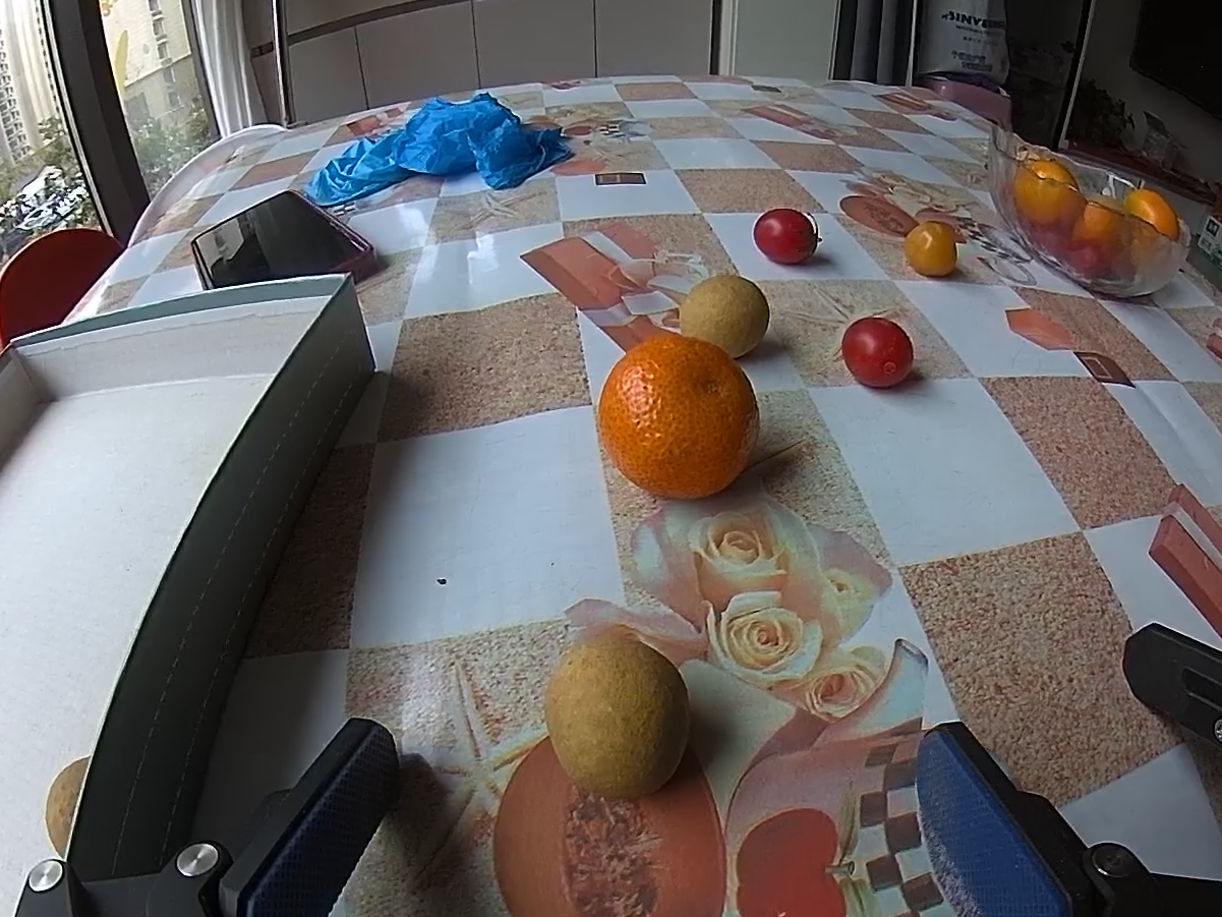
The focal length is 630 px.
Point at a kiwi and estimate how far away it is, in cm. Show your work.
Location: (618, 717)
Edge pixels: (557, 662), (677, 769)
Size in the image = √((677 - 557)² + (769 - 662)²) = 161 px
Actual size ≈ 2.7 cm
Depth = focal length × actual size / size in the image = 630 × 2.7 / 161 = 10.6 cm
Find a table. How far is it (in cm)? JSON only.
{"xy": [488, 503], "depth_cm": 15.2}
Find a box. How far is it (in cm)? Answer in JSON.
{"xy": [244, 503], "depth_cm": 11.9}
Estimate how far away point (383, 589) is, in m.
0.14
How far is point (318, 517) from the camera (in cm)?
14.9
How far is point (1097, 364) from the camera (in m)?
0.20
